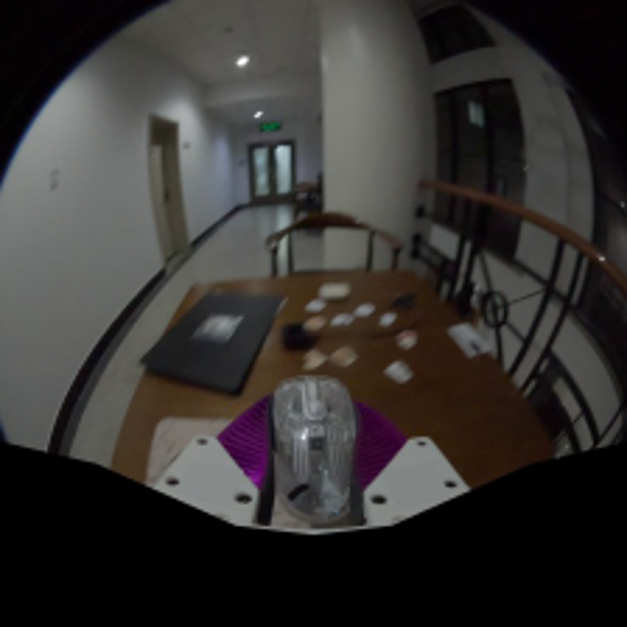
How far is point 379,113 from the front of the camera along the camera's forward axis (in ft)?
3.19

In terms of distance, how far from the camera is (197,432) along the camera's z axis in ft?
0.83

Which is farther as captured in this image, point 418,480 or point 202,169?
point 202,169

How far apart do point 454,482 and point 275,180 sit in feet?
20.75

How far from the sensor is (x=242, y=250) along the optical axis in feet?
9.84

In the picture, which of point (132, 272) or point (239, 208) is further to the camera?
point (239, 208)

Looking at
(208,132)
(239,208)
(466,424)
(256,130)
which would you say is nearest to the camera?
(466,424)

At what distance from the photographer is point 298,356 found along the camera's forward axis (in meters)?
0.38

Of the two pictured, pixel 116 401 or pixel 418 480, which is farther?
pixel 116 401

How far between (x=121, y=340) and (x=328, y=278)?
1686 millimetres

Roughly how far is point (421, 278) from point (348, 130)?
3.567 feet

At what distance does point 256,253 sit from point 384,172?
2067 millimetres

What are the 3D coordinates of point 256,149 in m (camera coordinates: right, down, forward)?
(-1.408, -3.967, 4.878)

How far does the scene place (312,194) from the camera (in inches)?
150.65

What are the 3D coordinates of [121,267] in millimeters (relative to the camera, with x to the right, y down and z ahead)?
(-1605, -379, 1539)

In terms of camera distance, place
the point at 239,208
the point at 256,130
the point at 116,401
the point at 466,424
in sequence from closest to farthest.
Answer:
1. the point at 466,424
2. the point at 116,401
3. the point at 256,130
4. the point at 239,208

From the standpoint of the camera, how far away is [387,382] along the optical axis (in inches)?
13.05

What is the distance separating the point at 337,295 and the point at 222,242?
3363mm

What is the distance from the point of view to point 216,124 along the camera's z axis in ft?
11.40

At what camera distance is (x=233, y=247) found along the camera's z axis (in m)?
3.13

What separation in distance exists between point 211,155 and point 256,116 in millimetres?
1601

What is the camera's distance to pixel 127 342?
1.37 m

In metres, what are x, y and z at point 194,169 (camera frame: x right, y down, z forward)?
(-1.863, -2.236, 2.994)
